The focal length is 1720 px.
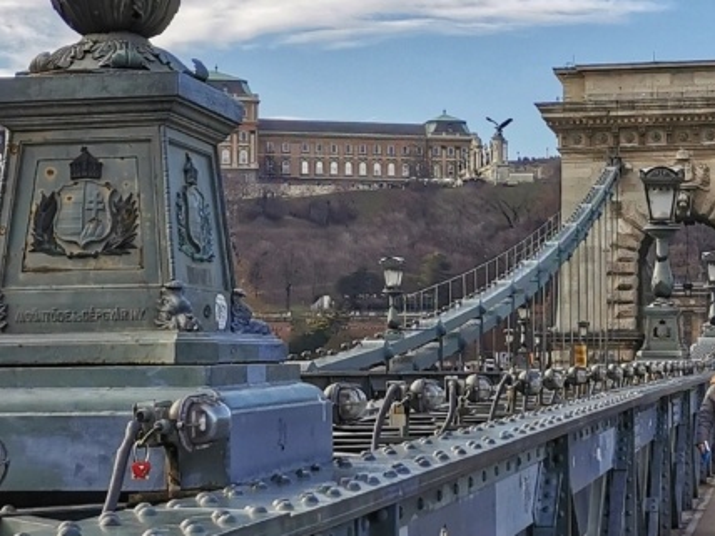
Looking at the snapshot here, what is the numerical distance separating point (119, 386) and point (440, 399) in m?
1.74

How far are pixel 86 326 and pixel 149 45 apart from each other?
40.1 inches

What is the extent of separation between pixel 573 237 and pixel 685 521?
75.6 feet

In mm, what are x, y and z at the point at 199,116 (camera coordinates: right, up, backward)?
(-533, 513, -5809)

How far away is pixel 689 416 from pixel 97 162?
36.1ft

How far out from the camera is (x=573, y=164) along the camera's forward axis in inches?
1663

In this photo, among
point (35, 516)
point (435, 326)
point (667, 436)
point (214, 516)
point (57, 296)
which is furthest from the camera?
point (435, 326)

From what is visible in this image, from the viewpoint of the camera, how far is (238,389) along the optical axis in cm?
553

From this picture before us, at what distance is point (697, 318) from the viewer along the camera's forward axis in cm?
4872

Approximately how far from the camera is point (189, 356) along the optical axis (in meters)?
5.43

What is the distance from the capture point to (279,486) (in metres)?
4.60

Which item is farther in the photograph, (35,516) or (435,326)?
(435,326)

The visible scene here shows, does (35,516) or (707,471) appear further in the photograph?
(707,471)

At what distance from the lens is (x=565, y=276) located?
41.8m

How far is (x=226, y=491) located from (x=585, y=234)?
33.8 meters

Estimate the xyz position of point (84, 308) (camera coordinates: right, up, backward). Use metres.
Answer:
(-0.89, -0.13, -5.58)

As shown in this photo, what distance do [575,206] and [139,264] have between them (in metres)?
36.8

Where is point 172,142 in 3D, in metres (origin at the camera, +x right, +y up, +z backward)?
(-0.61, 0.41, -5.67)

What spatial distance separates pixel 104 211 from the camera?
5593mm

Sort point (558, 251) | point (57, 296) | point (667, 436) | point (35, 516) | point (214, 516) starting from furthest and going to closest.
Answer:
1. point (558, 251)
2. point (667, 436)
3. point (57, 296)
4. point (35, 516)
5. point (214, 516)

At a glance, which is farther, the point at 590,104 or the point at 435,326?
the point at 590,104

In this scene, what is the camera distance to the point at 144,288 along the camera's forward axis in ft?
18.2

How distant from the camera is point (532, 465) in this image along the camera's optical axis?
661 cm
